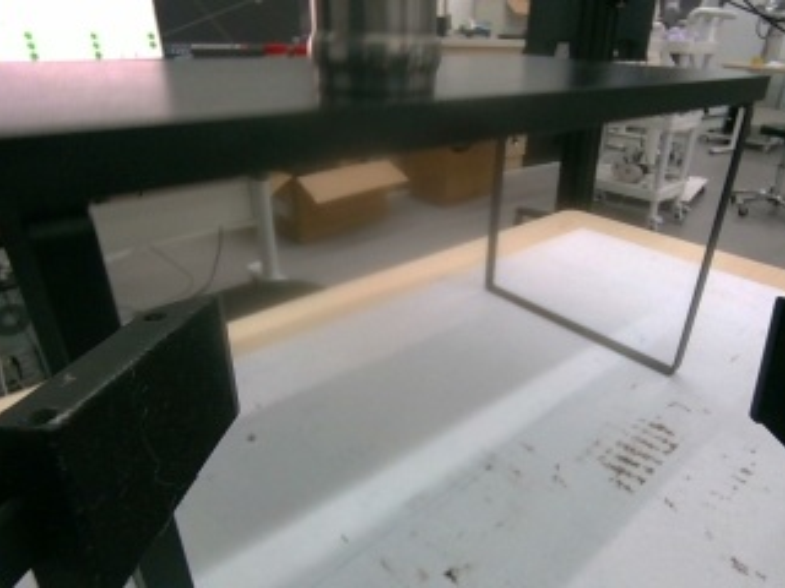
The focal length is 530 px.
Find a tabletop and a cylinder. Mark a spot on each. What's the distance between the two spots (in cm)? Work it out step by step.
Tabletop: pixel (290, 104), depth: about 13.7 cm
Cylinder: pixel (379, 40), depth: about 15.6 cm
Gap across the image: about 3.3 cm
Depth gap = 15.6 - 13.7 = 1.9 cm
Total distance = sqrt(gap across the image^2 + depth gap^2) = sqrt(3.3^2 + 1.9^2) = 3.8 cm
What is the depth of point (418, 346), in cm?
44.0
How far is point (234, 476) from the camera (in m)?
0.309
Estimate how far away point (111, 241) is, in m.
1.533
